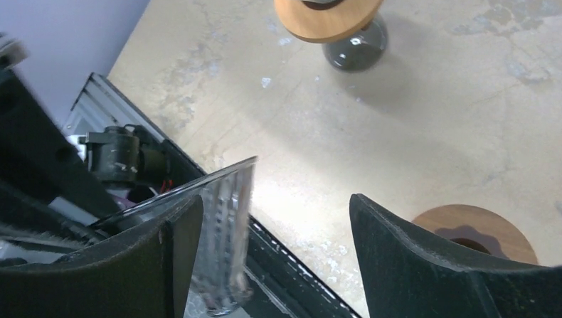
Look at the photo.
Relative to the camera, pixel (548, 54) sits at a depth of 0.355 m.
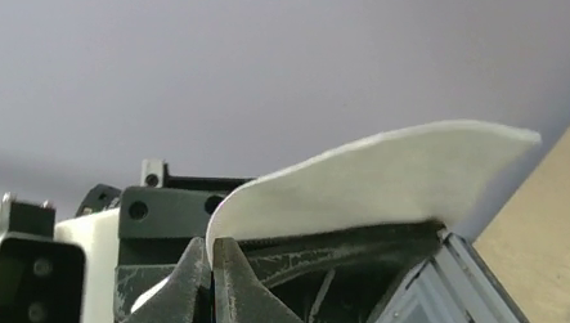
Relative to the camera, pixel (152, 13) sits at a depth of 0.596 m.
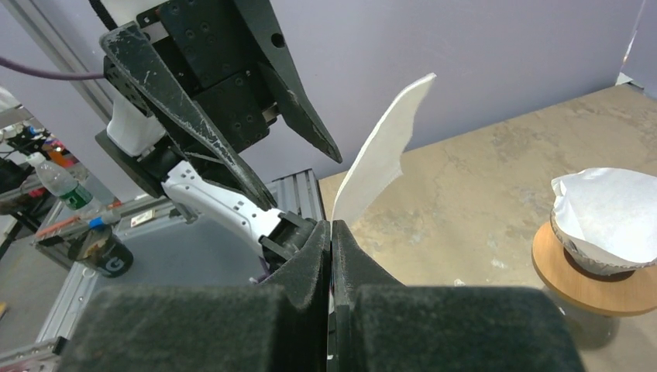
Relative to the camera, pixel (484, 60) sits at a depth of 0.681 m.
